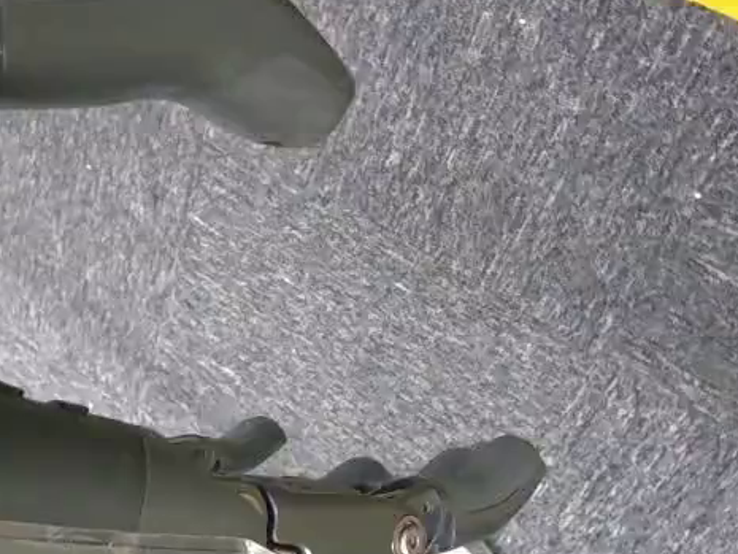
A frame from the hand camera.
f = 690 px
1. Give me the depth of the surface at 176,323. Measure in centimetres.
94.7 centimetres
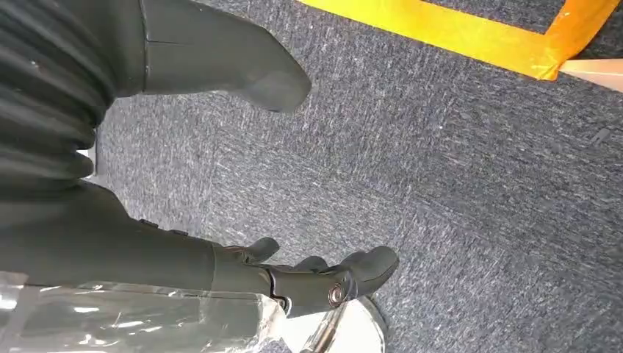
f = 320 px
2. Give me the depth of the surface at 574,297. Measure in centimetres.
57.1 centimetres
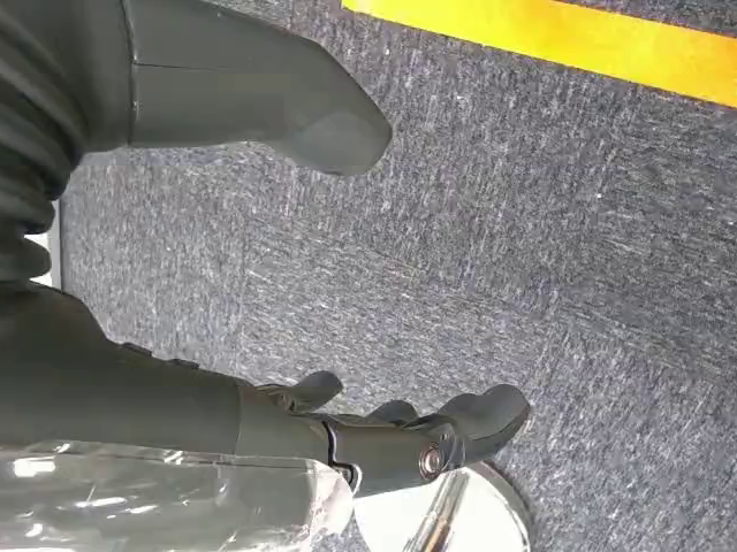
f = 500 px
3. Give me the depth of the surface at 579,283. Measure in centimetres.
60.9 centimetres
